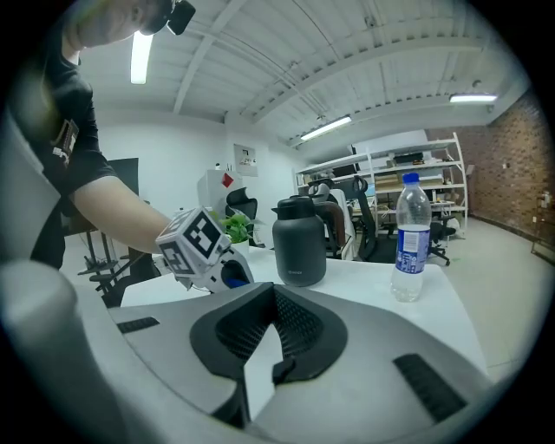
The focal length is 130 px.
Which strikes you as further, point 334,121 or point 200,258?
point 334,121

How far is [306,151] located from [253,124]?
1851mm

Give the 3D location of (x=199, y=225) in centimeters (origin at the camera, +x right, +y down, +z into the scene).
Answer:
(-10.3, 1.0, 15.7)

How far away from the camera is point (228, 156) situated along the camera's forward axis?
206.6 centimetres

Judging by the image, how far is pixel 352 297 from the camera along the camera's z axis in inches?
8.81

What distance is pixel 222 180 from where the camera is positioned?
1.57 metres

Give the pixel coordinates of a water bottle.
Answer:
[408,239]

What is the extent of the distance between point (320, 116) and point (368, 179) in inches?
66.16

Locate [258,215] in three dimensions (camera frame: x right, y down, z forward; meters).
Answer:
(-0.349, -0.056, 2.490)

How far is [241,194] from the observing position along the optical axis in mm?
1394

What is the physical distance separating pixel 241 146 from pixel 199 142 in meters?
0.74

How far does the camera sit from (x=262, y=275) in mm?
383

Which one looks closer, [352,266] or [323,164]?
[352,266]

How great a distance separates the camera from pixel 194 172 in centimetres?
172.4

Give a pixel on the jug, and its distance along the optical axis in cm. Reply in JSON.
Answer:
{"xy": [298, 241], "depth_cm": 28.0}

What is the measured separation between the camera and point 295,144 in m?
3.25

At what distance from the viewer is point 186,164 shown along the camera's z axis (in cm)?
162.7

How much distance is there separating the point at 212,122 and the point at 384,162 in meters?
3.71

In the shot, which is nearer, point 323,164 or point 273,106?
point 273,106
